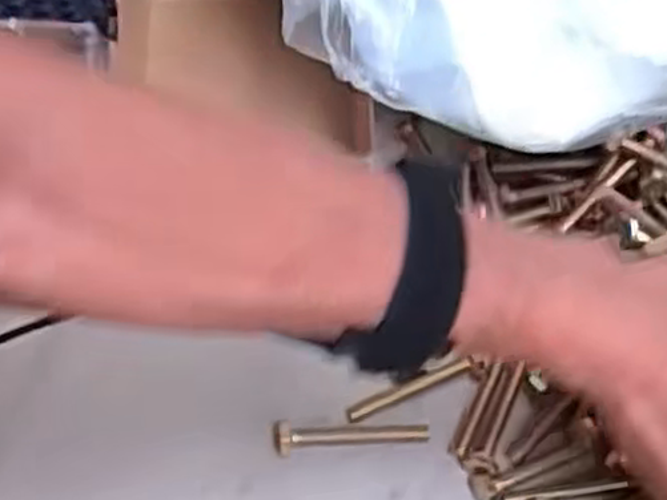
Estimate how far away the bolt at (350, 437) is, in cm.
42.7
